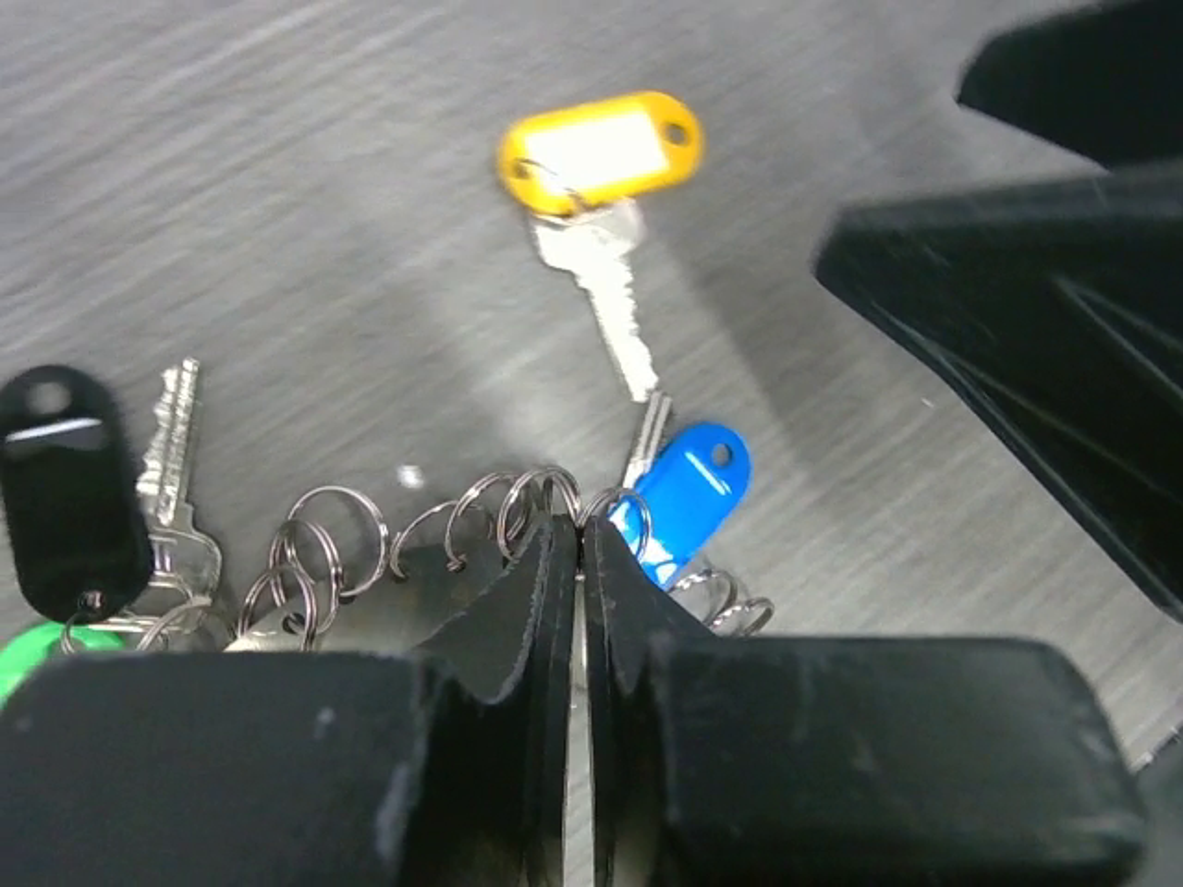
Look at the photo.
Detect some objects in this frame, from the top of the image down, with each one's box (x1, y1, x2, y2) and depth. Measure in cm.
1. yellow key tag: [497, 92, 704, 214], 15.7 cm
2. silver key: [532, 200, 658, 403], 16.4 cm
3. silver key: [137, 358, 222, 597], 14.2 cm
4. black key tag: [0, 366, 153, 623], 13.4 cm
5. silver key: [619, 390, 673, 490], 16.9 cm
6. blue key tag: [610, 423, 752, 589], 16.7 cm
7. metal key ring: [495, 466, 582, 558], 16.3 cm
8. metal key ring: [268, 517, 346, 606], 14.7 cm
9. silver key: [227, 540, 503, 654], 15.3 cm
10. metal key ring: [235, 562, 320, 652], 14.7 cm
11. metal key ring: [669, 567, 739, 626], 17.3 cm
12. green key tag: [0, 623, 126, 702], 13.3 cm

